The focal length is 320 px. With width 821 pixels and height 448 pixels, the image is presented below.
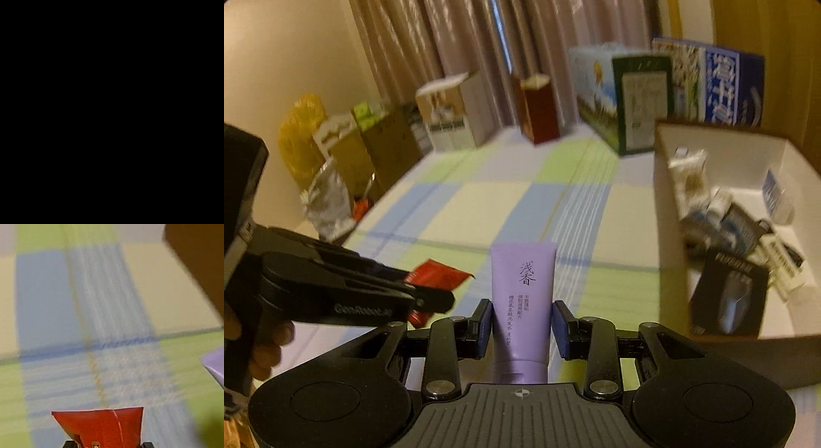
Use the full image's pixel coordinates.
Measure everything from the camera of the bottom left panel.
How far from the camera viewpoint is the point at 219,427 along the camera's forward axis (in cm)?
27.9

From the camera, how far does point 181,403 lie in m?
0.292

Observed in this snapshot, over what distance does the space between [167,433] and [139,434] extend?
5.17 inches

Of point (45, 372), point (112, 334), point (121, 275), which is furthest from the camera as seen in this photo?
point (121, 275)

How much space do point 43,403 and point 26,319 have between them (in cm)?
10.4

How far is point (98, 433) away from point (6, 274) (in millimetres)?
298

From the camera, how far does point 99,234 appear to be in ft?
1.515

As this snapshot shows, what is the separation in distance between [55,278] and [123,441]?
0.282 meters

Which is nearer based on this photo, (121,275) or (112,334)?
(112,334)

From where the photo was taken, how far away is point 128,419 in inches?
6.04

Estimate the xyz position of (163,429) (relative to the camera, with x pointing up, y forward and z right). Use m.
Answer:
(-0.083, 0.272, 0.046)

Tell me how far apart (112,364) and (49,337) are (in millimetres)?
72

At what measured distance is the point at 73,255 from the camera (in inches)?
16.58

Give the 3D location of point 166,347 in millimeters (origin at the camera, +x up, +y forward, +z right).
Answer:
(-12, 336, 58)

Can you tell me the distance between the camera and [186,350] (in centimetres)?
33.5

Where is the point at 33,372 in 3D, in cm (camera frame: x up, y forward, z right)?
(-3.4, 29.8, -7.5)

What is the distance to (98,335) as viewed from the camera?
0.336m

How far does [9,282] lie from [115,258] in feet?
0.471

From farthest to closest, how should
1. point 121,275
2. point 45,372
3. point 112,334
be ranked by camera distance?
point 121,275 > point 112,334 > point 45,372

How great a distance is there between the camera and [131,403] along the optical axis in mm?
287

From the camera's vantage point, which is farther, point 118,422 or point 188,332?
point 188,332

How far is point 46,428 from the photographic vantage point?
262 mm
